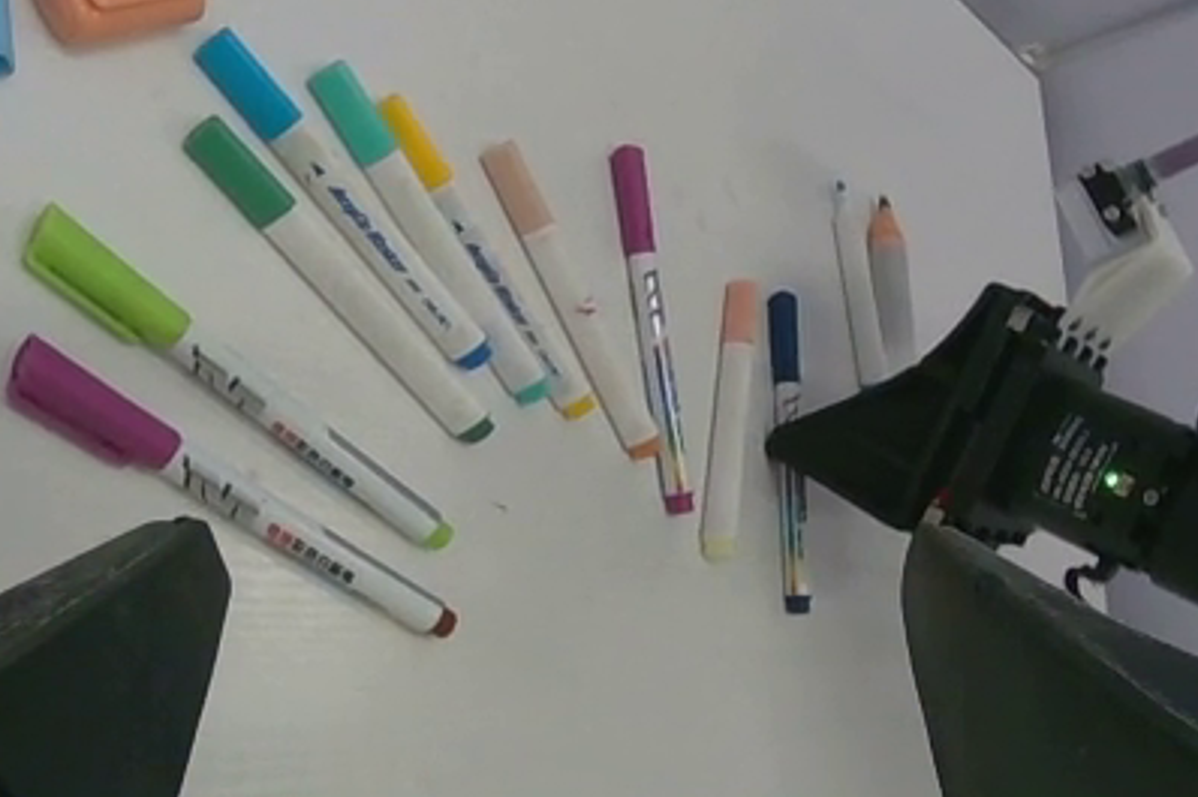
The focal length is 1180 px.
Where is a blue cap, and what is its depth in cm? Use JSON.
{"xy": [224, 55], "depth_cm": 31.4}
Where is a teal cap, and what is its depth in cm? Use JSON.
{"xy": [335, 88], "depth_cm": 34.3}
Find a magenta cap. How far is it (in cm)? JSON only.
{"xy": [49, 386], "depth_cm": 26.0}
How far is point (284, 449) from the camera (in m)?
0.315
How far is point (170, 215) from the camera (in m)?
0.301
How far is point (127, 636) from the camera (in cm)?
12.2
